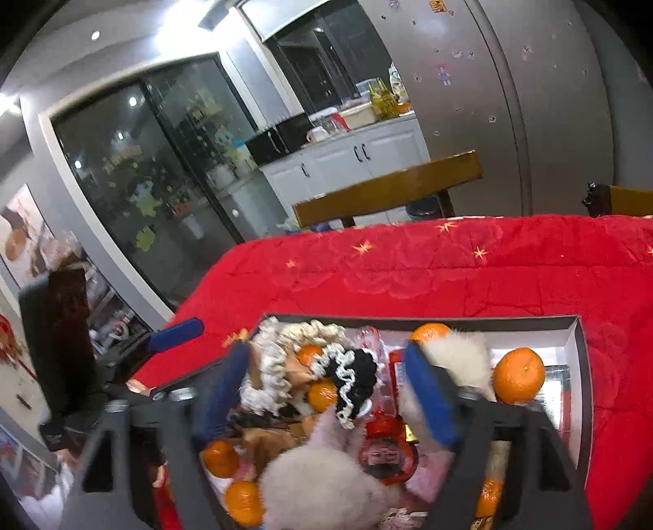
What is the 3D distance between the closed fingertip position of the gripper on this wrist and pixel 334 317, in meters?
0.104

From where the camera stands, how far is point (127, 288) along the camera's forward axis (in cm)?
114.6

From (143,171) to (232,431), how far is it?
5.753 feet

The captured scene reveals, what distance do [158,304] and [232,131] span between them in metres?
1.521

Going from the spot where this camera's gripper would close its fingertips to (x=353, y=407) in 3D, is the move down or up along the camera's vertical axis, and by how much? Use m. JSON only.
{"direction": "down", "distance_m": 0.034}

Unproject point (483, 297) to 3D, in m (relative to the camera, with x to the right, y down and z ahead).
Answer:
(0.157, 0.020, 0.214)

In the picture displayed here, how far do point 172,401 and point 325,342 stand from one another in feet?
0.499

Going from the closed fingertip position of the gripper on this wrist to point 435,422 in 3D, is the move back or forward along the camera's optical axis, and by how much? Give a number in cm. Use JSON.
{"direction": "back", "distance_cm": 5.9}

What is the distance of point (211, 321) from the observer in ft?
1.341

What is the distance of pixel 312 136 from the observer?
1.619 m

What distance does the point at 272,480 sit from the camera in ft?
0.320

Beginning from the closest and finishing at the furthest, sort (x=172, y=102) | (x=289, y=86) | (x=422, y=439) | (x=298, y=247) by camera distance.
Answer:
1. (x=422, y=439)
2. (x=298, y=247)
3. (x=172, y=102)
4. (x=289, y=86)

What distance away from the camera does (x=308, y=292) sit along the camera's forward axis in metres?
0.350

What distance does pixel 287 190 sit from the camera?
192.8 cm

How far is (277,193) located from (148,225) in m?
1.084

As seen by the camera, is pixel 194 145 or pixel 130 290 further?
pixel 194 145

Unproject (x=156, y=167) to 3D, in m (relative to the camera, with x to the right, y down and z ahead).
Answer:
(-1.156, -0.749, 1.309)

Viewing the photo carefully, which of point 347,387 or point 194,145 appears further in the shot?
point 194,145

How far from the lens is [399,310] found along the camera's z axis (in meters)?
0.257

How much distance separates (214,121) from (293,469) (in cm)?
224.4

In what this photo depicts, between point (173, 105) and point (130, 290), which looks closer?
point (130, 290)

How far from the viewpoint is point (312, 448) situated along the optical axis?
11.2 centimetres

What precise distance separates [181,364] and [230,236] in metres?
1.665

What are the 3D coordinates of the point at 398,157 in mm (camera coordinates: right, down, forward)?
(437, -721, 1353)

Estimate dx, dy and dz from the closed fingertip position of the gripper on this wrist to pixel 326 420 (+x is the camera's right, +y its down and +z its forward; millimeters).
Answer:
(0, 52, 8)

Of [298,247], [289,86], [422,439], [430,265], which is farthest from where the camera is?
[289,86]

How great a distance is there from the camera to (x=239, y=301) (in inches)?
16.42
